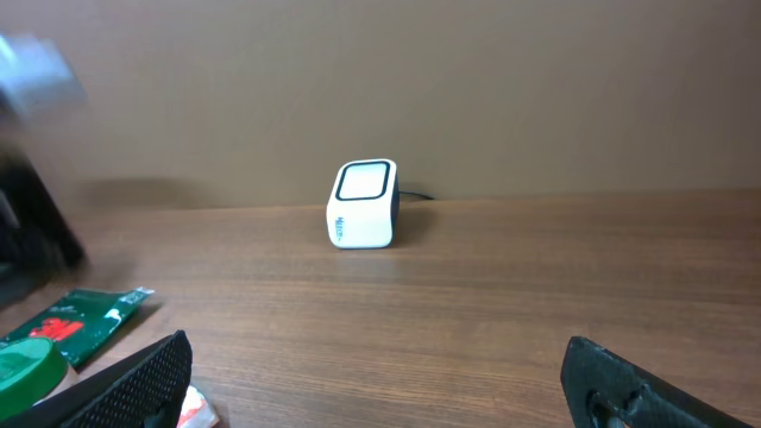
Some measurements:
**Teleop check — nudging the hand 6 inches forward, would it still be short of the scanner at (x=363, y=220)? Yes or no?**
Yes

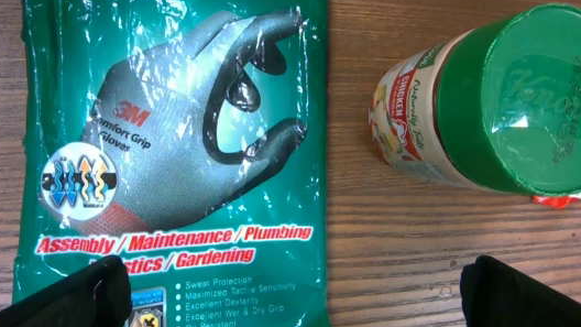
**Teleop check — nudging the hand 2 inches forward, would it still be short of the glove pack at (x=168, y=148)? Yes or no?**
Yes

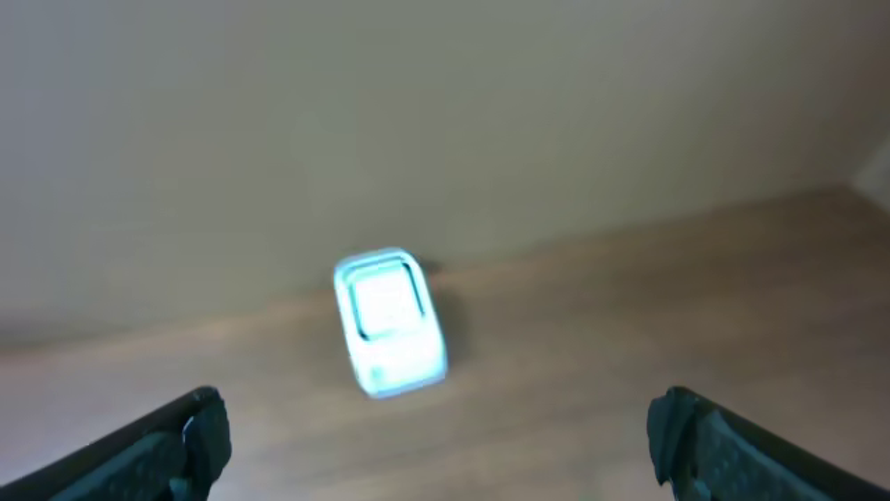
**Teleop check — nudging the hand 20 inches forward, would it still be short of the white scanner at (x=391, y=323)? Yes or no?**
No

